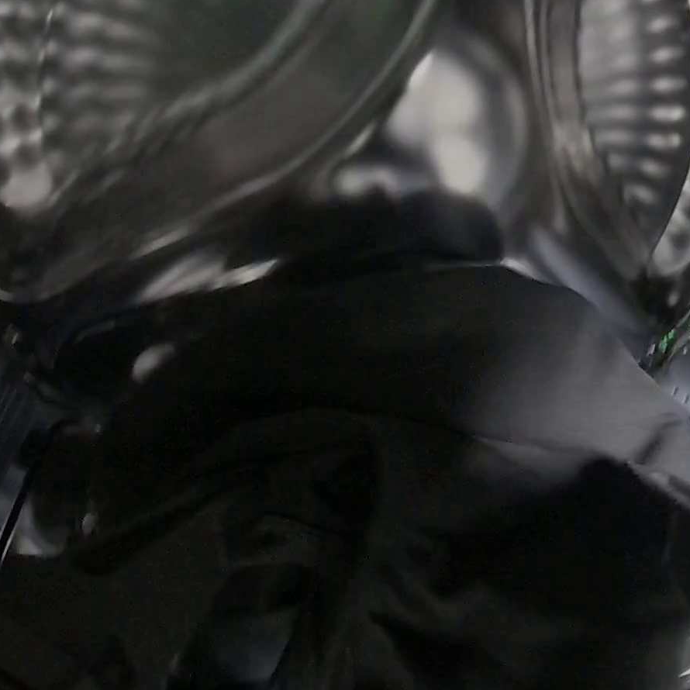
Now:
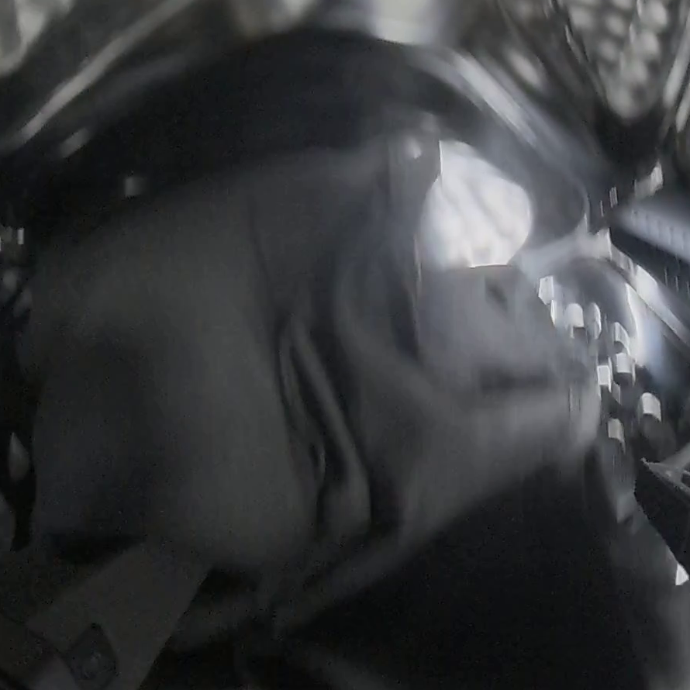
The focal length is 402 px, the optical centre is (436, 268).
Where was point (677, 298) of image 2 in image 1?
out of view
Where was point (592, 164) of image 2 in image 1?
[633, 326]
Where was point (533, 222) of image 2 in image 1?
hidden
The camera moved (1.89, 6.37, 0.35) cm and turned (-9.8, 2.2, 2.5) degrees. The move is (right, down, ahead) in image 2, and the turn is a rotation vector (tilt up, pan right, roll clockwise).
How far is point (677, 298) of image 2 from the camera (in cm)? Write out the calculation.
Match in image 1: out of view, so can't triangulate
Estimated depth ≈ 23.7 cm
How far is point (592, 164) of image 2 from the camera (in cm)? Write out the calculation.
Match in image 1: (633, 326)
Lens distortion: too large to triangulate
Estimated depth ≈ 27.4 cm
